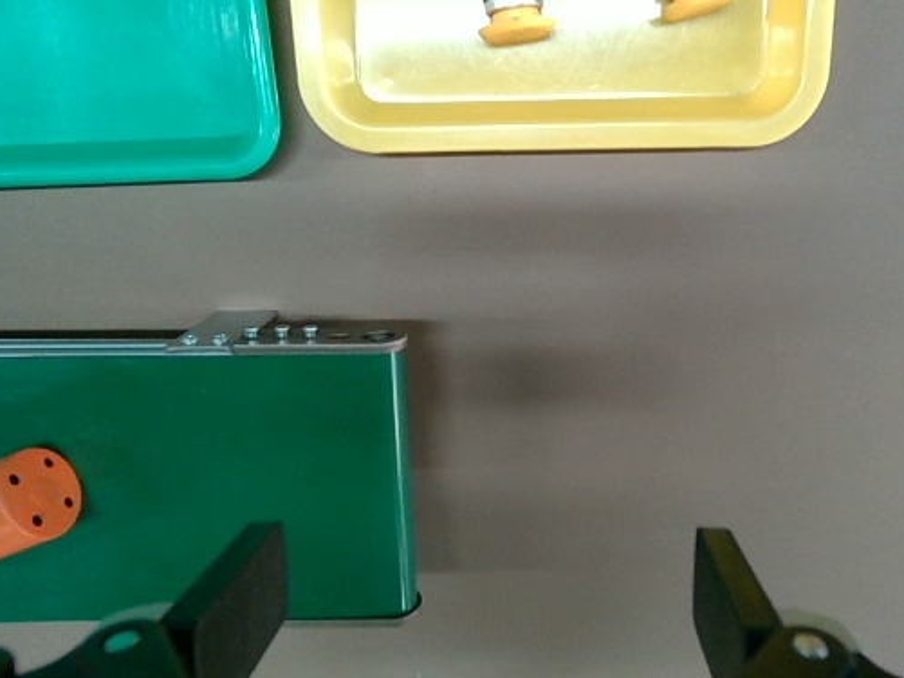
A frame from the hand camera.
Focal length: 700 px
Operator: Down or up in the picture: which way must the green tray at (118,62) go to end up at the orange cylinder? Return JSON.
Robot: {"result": "down"}
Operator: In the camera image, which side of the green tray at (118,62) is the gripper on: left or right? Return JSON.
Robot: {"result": "right"}
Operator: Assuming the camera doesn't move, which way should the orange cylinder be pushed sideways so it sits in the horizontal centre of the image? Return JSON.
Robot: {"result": "right"}
